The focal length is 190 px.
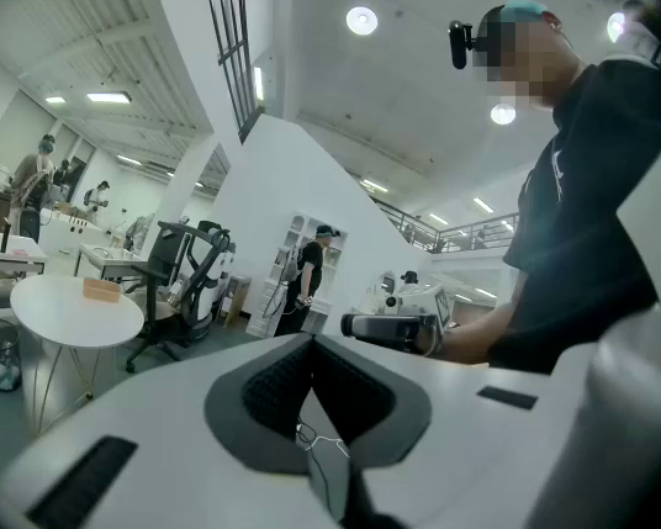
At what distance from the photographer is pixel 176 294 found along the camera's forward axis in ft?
3.54

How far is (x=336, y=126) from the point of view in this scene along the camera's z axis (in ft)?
17.84

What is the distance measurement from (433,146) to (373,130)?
202.5 cm

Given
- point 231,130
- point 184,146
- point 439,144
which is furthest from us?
point 439,144

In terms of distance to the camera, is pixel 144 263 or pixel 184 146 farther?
pixel 184 146

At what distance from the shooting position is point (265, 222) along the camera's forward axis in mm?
2804

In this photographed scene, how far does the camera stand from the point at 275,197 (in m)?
2.86

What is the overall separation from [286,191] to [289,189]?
0.06 meters

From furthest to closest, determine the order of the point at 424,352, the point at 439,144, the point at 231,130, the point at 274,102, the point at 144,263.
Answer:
1. the point at 439,144
2. the point at 274,102
3. the point at 231,130
4. the point at 144,263
5. the point at 424,352

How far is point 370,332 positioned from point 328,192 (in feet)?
10.40

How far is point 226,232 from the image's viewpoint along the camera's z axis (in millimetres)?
1266

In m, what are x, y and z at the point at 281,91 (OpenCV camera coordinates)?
(-1.097, -4.215, 3.344)

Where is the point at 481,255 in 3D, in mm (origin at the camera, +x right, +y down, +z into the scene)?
(3803, -143, 4077)

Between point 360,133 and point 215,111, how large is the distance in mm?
5317

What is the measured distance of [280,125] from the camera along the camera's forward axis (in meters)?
2.93

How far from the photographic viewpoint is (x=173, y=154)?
3.19 meters

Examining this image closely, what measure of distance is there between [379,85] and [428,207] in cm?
509.3

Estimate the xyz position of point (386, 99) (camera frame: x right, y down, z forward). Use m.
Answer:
(1.653, -4.420, 3.890)

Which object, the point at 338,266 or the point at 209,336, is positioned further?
the point at 338,266

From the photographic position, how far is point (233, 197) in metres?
2.74

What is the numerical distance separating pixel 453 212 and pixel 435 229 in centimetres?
188.3

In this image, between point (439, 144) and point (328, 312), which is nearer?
point (328, 312)

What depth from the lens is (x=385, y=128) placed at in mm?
4980
